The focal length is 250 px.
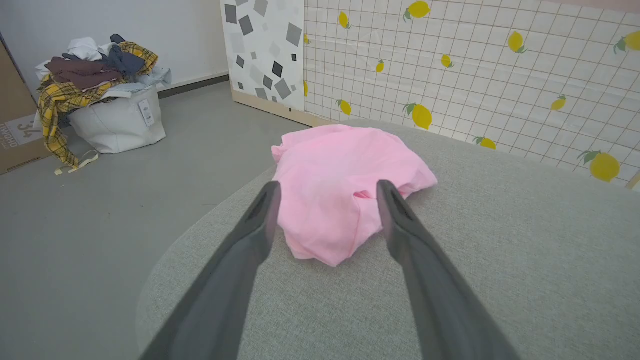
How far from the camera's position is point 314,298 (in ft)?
0.722

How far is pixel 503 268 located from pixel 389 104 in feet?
2.865

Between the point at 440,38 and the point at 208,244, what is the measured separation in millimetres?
924

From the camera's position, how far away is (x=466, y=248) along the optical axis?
0.255m

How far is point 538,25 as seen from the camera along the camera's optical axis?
666 mm

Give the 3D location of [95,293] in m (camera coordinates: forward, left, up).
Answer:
(0.599, 0.567, -0.314)

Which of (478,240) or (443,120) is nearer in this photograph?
(478,240)

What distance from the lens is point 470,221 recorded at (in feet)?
0.940

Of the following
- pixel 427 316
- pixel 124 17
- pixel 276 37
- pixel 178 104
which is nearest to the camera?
pixel 427 316

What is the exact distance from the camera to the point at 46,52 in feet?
3.568

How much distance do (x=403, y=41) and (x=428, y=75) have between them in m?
0.150

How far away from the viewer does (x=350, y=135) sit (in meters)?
0.344

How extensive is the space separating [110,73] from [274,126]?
71.8cm

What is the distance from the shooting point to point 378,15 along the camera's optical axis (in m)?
0.881

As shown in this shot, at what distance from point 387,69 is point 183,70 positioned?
1.383 m

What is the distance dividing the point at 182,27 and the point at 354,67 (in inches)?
47.79

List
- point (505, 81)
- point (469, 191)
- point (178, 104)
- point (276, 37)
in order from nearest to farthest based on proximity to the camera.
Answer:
point (469, 191) < point (505, 81) < point (276, 37) < point (178, 104)

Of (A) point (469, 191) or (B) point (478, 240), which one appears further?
(A) point (469, 191)

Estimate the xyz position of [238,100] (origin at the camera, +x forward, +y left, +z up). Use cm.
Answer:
(152.3, 49.6, 43.7)

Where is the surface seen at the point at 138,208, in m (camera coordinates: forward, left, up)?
(0.844, 0.628, -0.133)

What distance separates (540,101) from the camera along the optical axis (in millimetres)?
743

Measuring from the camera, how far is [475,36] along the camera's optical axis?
75.8 cm

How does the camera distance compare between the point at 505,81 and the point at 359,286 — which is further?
the point at 505,81
